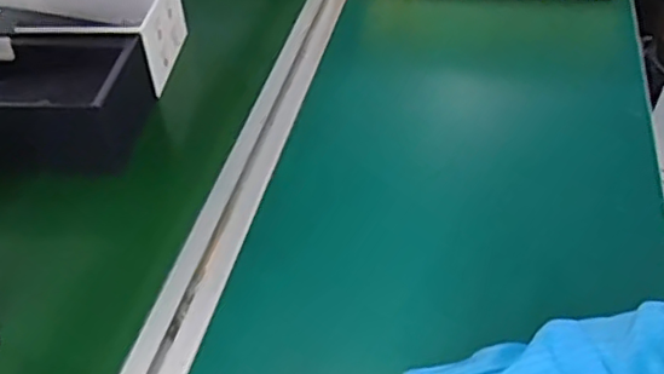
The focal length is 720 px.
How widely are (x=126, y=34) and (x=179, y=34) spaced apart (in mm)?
102

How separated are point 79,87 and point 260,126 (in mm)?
170

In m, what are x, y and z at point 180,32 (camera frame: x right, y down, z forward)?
(-0.154, -0.157, 0.724)

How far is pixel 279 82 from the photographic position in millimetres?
691

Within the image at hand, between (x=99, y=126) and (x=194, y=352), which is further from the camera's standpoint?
(x=99, y=126)

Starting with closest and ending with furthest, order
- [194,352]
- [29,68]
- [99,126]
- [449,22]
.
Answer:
[194,352]
[99,126]
[29,68]
[449,22]

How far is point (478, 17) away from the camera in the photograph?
0.730 m

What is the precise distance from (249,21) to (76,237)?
0.470m

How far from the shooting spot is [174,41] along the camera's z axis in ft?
2.329

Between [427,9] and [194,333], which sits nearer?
[194,333]

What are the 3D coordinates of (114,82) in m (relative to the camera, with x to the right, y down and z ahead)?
(-0.173, -0.082, 0.564)

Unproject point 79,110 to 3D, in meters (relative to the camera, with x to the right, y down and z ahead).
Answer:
(-0.195, -0.059, 0.547)

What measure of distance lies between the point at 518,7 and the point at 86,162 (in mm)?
458

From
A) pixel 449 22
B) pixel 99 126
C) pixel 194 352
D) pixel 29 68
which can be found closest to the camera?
pixel 194 352

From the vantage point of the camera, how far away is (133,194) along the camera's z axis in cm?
61.3

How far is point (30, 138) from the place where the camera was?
0.567 metres

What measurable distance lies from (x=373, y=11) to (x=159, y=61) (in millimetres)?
230

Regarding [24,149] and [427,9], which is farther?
[427,9]

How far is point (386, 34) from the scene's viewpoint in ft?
2.389

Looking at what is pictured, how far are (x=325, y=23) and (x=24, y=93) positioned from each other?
0.981 feet

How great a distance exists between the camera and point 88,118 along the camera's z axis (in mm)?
553

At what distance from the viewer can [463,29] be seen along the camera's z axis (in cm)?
72.2

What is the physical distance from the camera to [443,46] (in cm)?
71.8
